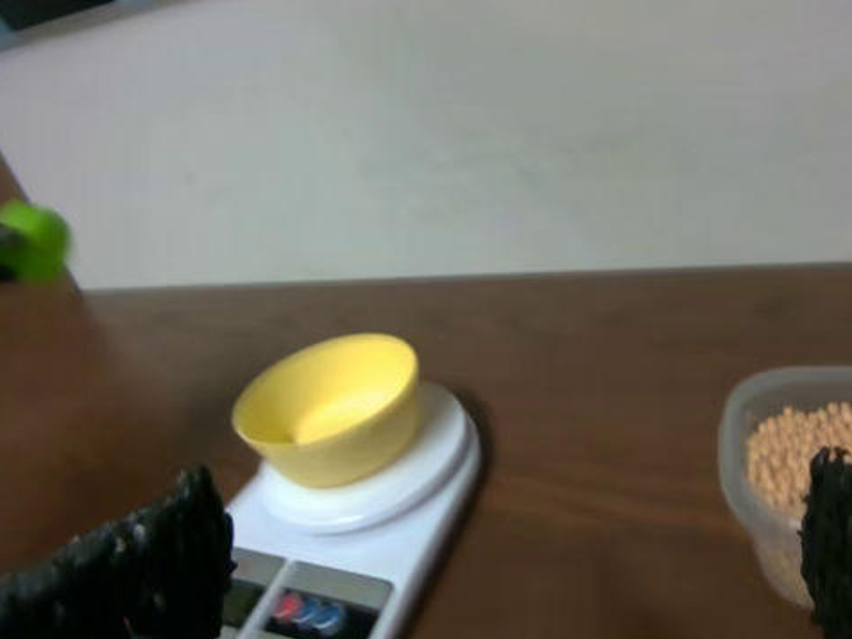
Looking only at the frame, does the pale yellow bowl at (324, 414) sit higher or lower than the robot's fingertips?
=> The pale yellow bowl at (324, 414) is higher in the frame.
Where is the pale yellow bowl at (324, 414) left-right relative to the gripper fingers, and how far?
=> To line the gripper up with the pale yellow bowl, it needs to move 13.0 cm to the left.
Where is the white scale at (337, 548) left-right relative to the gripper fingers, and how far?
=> To line the gripper up with the white scale, it needs to move 9.6 cm to the left.
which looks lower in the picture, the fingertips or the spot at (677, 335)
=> The fingertips are lower in the picture.
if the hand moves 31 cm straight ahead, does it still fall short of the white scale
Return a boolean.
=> false
